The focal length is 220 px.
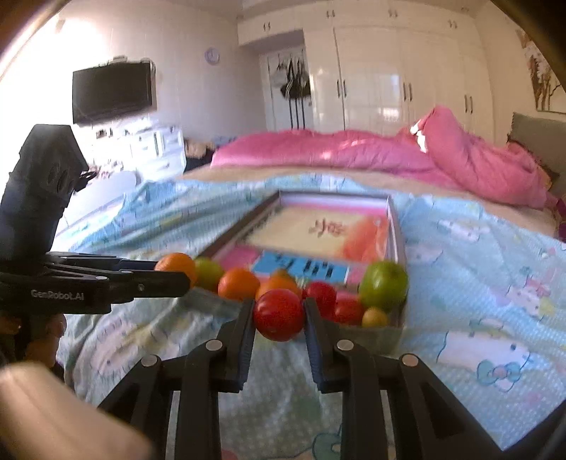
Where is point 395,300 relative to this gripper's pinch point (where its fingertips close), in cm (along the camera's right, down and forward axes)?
(8.6, 0.4, 1.7)

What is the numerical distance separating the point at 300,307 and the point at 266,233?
21.9cm

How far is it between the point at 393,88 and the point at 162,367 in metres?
2.829

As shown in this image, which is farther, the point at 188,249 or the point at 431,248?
the point at 188,249

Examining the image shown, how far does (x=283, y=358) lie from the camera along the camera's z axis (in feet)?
0.519

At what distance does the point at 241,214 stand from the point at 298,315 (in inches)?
13.01

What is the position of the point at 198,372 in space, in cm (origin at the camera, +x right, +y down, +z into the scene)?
(-2.8, 4.3, 6.2)

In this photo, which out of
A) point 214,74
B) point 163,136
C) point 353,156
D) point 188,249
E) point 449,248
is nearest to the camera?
point 449,248

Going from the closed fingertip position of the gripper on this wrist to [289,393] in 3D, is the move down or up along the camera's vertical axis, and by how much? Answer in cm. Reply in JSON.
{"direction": "down", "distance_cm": 6.5}

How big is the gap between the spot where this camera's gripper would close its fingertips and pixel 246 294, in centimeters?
6.6

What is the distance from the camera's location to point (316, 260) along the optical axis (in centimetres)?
26.0

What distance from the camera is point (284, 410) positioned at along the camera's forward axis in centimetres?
11.5

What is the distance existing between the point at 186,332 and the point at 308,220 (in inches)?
9.45

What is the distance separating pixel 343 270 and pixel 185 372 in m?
0.207

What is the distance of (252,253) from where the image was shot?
0.962 ft

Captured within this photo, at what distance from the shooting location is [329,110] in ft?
7.488

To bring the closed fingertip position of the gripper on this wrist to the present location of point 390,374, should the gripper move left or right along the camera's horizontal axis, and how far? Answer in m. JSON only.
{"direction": "right", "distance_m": 0.039}

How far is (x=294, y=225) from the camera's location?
1.077 ft

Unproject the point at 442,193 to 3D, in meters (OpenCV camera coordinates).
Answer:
(0.451, -0.151, 0.472)

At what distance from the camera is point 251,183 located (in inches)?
22.72

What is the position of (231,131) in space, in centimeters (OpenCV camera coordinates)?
(-65.0, -152.0, 251.1)

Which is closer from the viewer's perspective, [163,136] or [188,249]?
[188,249]

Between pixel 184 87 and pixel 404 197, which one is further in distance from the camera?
pixel 184 87

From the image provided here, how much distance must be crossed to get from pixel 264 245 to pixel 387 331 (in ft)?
0.648

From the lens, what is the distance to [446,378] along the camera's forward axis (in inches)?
4.03

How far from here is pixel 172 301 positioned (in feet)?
0.712

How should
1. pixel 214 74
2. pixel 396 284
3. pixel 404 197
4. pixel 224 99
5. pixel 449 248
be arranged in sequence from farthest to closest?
pixel 224 99
pixel 214 74
pixel 404 197
pixel 449 248
pixel 396 284
